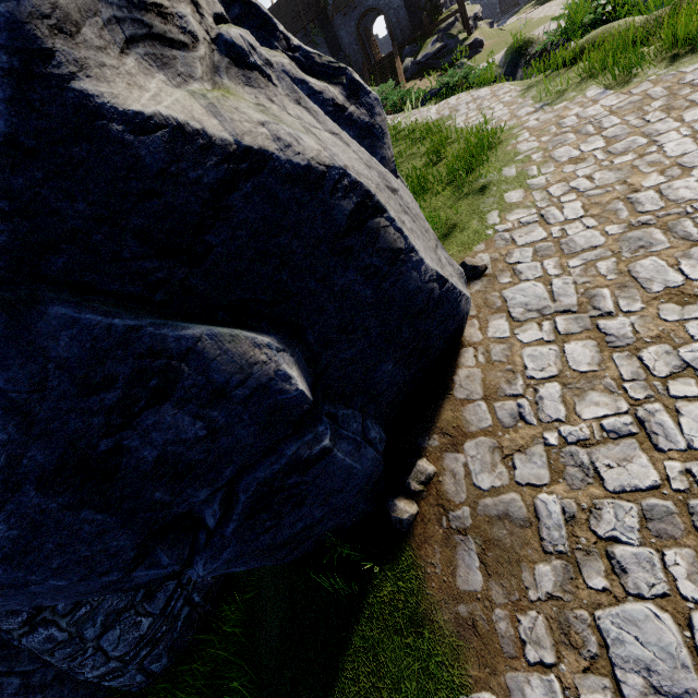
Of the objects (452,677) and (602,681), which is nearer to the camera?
(602,681)

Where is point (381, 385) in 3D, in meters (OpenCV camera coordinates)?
(0.27, 0.30, 2.88)

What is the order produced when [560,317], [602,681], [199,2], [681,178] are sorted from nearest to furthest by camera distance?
1. [199,2]
2. [602,681]
3. [560,317]
4. [681,178]

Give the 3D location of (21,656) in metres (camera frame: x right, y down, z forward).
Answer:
(-4.60, 4.31, 4.90)

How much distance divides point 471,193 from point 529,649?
5392mm

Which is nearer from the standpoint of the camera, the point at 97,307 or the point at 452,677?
the point at 97,307

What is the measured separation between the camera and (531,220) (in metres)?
4.41

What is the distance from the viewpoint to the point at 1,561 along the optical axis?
1.60 metres

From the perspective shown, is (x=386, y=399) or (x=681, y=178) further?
(x=681, y=178)

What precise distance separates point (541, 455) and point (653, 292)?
1.87 meters

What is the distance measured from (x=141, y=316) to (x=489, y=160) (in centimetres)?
628

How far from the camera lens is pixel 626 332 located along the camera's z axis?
3.10m

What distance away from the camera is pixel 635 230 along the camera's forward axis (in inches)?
145

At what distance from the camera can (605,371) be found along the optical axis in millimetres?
2992

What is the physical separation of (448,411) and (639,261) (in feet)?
7.90

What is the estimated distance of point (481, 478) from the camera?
2.98m

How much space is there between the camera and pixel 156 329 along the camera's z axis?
1.67 metres

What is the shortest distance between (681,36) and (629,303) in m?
5.56

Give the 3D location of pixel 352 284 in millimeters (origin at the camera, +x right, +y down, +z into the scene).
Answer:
(25, -419, 2252)

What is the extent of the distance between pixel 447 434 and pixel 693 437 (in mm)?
1726

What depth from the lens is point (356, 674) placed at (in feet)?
9.40

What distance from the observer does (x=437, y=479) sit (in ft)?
10.2

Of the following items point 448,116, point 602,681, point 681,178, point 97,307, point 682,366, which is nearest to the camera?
point 97,307
